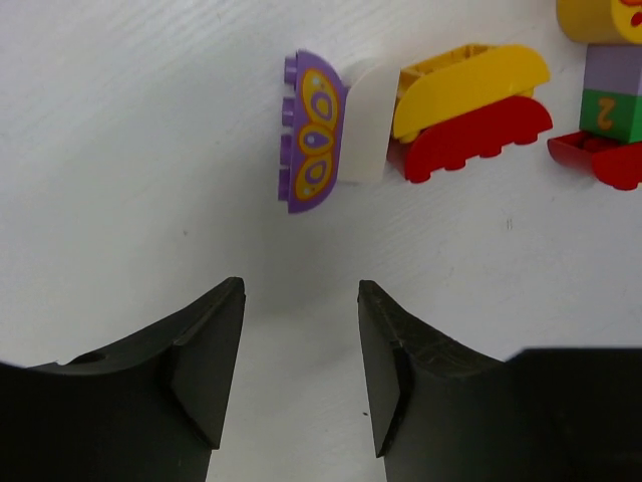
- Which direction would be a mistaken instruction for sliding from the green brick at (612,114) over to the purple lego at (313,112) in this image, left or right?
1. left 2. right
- 2.
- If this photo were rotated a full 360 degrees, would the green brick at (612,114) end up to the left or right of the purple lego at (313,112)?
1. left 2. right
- 2.
